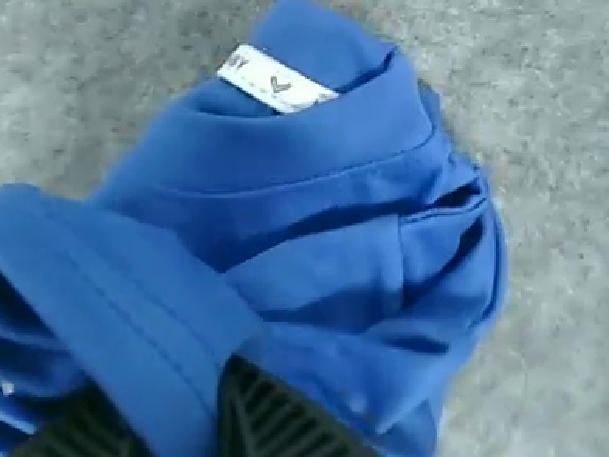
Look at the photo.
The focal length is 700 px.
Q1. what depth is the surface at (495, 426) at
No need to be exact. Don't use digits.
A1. two hundred seventeen millimetres

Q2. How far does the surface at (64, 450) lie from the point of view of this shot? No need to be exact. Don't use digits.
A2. ninety-seven millimetres

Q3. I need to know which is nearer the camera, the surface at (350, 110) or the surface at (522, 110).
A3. the surface at (350, 110)

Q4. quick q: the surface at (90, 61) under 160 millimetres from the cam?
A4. no

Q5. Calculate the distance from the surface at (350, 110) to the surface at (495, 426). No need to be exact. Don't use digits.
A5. one hundred eight millimetres

